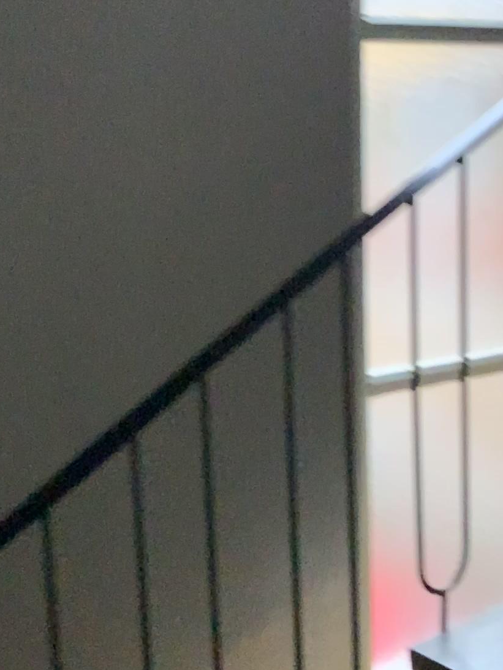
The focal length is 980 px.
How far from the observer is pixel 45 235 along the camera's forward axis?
1.72 metres

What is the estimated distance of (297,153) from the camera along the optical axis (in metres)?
2.00

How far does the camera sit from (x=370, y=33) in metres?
2.38

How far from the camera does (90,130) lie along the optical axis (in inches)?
68.6

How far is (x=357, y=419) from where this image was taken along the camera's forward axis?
225 centimetres

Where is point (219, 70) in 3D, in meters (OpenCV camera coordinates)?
(-0.06, -0.51, 1.87)

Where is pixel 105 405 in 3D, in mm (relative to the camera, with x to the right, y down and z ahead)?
(-275, 133, 1838)

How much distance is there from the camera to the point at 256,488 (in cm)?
207

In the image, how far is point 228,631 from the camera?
2.09 metres

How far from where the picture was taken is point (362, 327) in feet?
7.76

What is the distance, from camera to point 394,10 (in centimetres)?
241

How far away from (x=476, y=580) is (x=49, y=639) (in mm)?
1441

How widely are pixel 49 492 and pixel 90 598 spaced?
321mm

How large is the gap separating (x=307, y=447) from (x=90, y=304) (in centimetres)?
60

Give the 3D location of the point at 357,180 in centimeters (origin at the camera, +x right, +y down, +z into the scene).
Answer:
(24, -36, 227)

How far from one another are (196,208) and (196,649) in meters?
0.87

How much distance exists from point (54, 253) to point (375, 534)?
129cm
